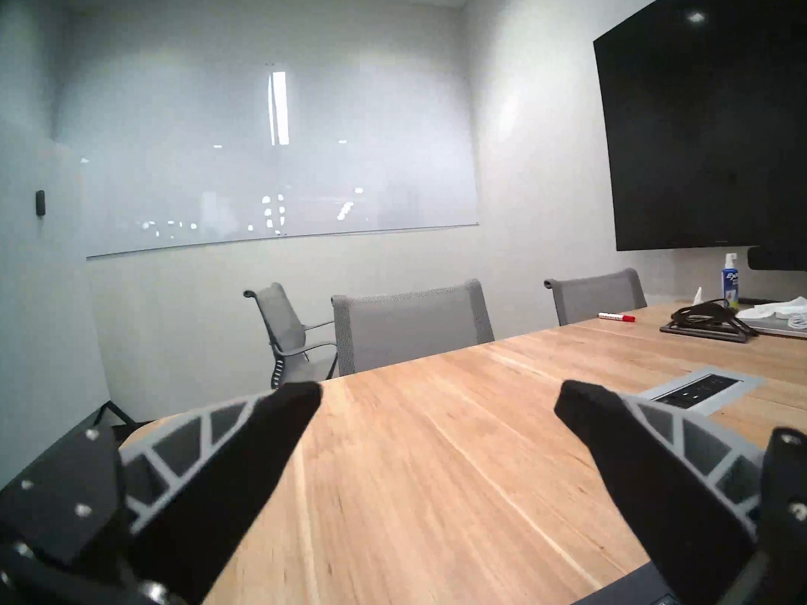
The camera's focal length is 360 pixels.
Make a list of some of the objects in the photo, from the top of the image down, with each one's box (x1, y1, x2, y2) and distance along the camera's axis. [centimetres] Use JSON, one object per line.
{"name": "glass whiteboard", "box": [60, 50, 477, 256], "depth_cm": 216.0}
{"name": "blue spray bottle", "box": [722, 253, 739, 309], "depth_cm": 105.1}
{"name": "gray mesh chair", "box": [544, 268, 647, 326], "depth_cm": 125.5}
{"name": "gray mesh chair", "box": [332, 279, 494, 375], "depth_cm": 99.2}
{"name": "gray mesh chair", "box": [243, 283, 337, 389], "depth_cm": 158.8}

